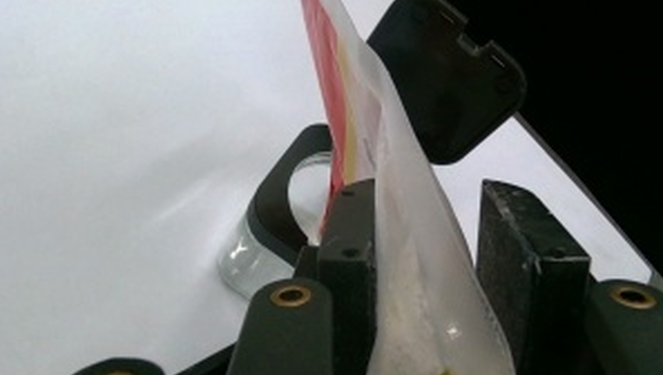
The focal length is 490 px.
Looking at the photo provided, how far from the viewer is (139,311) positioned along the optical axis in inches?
9.98

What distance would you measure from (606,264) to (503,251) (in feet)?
1.31

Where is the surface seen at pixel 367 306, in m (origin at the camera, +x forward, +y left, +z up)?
(0.079, -0.006, -0.020)

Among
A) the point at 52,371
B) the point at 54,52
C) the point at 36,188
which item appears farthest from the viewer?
the point at 54,52

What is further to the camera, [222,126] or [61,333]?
[222,126]

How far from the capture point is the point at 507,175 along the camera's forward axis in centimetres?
41.8

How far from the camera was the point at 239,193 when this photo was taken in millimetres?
308

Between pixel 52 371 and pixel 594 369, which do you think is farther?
pixel 52 371

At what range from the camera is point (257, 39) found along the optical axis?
374 mm

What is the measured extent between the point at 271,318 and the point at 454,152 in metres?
0.19

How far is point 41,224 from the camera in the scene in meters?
0.26

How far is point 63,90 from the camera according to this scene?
295 mm

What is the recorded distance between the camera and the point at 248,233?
230mm

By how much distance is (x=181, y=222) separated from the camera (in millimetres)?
284

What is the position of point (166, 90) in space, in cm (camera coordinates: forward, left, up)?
(32.2, 10.3, 6.1)

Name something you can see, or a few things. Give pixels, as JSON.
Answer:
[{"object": "plastic bag", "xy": [400, 282]}]

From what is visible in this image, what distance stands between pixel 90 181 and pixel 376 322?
239mm

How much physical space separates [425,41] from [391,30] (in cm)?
1.6
